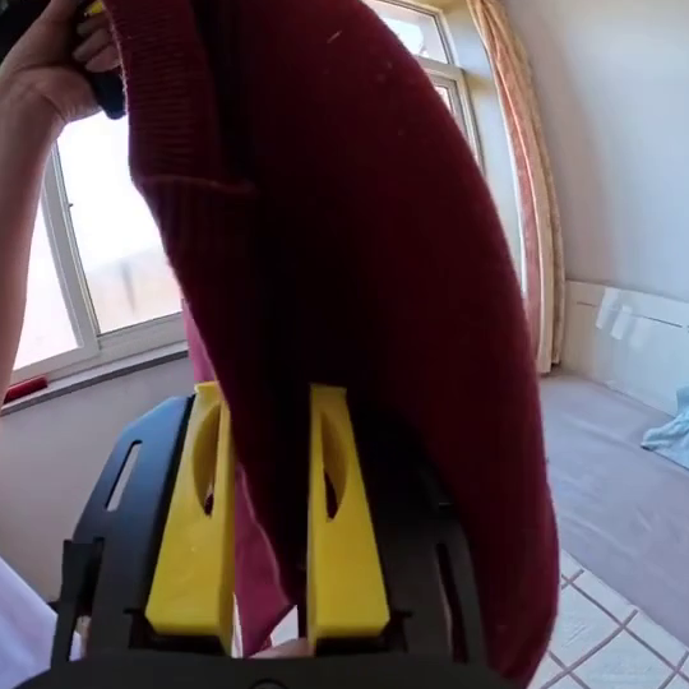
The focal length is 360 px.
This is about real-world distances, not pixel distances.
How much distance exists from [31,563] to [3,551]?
0.445 feet

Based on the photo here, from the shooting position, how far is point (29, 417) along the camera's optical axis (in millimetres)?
884

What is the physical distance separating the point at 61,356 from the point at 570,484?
1.82m

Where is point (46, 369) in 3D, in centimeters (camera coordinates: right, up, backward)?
(-108.5, -3.3, -102.2)

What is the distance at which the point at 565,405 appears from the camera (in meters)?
1.50

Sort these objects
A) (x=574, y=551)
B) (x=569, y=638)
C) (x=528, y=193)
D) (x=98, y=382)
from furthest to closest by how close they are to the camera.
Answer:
(x=528, y=193)
(x=98, y=382)
(x=574, y=551)
(x=569, y=638)

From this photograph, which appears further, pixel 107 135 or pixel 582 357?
pixel 582 357

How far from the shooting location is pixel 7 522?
0.84 metres

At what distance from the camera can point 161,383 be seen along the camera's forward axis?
42.97 inches

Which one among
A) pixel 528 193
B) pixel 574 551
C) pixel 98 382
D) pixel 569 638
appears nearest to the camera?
pixel 569 638

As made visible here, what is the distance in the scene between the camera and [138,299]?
1239 millimetres

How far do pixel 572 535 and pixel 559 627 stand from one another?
31.9 centimetres

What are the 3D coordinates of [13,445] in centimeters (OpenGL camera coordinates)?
(-114.5, -28.9, -85.4)

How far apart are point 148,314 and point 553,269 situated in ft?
6.41

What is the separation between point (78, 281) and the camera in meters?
1.09

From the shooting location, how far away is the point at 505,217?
1931mm

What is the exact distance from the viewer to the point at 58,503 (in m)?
0.95

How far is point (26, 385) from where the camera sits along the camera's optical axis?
938 mm

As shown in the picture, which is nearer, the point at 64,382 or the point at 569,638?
the point at 569,638

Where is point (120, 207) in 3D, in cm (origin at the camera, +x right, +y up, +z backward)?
(-81.5, 57.4, -117.0)

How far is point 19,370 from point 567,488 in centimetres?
195.6

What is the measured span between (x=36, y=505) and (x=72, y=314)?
0.76 meters

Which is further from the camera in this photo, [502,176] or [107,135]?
[502,176]
